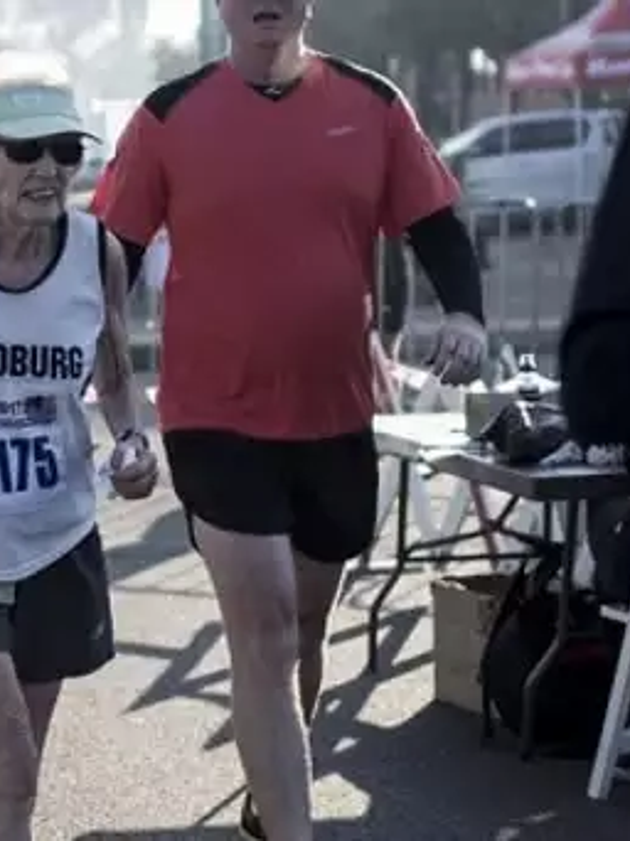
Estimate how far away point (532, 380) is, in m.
7.117
